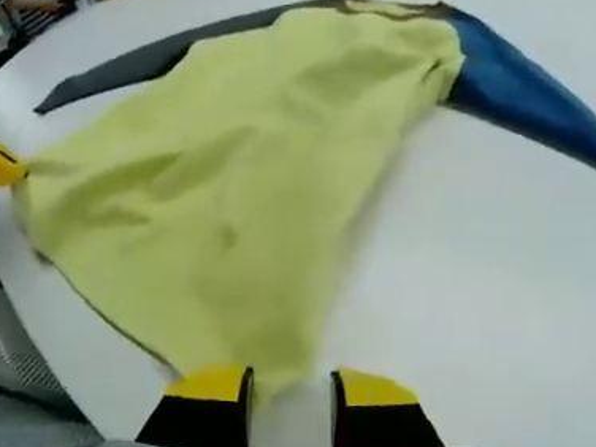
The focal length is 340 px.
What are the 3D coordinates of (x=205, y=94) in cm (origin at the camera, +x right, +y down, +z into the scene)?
(-7.7, -10.8, 25.8)

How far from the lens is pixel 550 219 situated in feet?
0.476

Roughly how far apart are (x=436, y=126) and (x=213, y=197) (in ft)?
0.485

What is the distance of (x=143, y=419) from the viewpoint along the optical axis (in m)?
0.124

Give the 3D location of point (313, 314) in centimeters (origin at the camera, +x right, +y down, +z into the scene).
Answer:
(0.7, 3.9, 14.1)

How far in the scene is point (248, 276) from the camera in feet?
0.513

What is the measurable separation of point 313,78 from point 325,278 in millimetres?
154

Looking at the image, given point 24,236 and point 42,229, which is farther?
point 24,236

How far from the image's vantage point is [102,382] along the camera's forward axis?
137 mm

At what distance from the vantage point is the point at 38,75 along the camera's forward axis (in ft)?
1.740

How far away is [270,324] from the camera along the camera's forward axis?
14.3 cm

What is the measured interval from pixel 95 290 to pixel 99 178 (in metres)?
0.079

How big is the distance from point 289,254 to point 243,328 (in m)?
0.041

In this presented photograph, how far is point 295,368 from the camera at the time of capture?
0.131 m

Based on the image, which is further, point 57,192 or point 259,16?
point 259,16

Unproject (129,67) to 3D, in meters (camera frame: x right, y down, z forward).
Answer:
(-0.218, -0.202, 0.362)

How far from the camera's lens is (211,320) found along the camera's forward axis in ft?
0.492

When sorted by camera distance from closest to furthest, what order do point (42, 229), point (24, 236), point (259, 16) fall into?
1. point (42, 229)
2. point (24, 236)
3. point (259, 16)

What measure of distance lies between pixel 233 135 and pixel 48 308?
0.171 meters

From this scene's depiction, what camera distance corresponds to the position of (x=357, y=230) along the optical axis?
0.539ft

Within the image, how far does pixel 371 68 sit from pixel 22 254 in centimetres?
31.1

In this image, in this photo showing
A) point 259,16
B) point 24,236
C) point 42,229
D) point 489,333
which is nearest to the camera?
point 489,333

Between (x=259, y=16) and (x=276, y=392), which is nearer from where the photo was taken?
(x=276, y=392)
